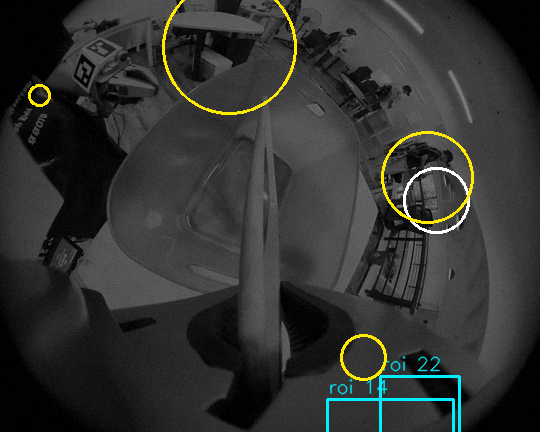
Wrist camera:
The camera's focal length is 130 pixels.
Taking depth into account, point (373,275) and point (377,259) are 14 in apart.
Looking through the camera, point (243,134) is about 12 in away.
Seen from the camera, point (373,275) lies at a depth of 72 in.
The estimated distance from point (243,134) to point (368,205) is 28 in.
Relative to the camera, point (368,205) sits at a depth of 24 in.
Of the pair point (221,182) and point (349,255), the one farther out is point (349,255).
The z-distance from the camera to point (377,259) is 69 in.
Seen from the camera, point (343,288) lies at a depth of 19 in.
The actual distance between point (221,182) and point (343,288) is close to 25 in.
